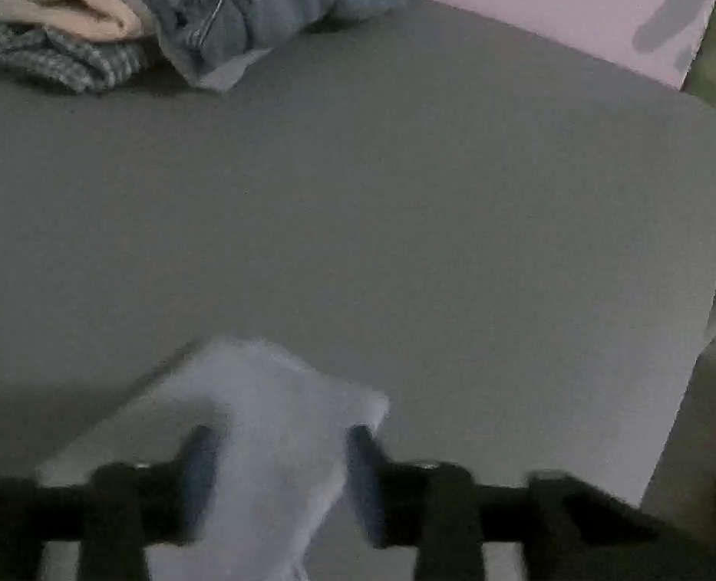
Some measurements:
[request] Out of the spot at (130, 77) and the spot at (205, 394), which one is the farther away?
[reply] the spot at (130, 77)
[request] Out of the pale shirt at (267, 441) and the spot at (271, 47), which one is the farther away?
[reply] the spot at (271, 47)
[request] Give the depth of the spot at (459, 303) relative to the camera. I need it in mm. No need to be exact.
[reply] about 280 mm
[request] What's the depth to the spot at (6, 297) (mm)? No need to be exact.
[reply] about 267 mm
[request] In this picture, how far from the camera is the spot at (651, 299) (mm)? No need to be exact.
[reply] about 288 mm
[request] From this vantage point, how far off is the spot at (381, 251) (mm)? No need to be exact.
[reply] about 298 mm
[request] What is the direct line distance between the spot at (271, 47) and the pale shirt at (267, 441) (mm)? No need to be exact.
[reply] about 301 mm
